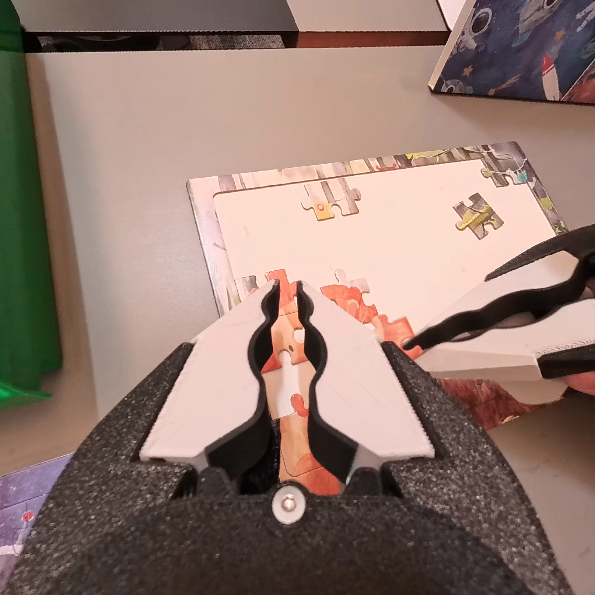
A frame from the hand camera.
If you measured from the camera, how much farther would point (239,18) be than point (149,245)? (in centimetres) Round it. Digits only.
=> 9
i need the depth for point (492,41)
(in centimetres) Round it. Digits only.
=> 26
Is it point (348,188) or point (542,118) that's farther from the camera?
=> point (542,118)
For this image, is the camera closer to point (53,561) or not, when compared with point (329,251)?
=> yes
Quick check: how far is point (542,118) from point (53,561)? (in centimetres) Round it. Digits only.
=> 45
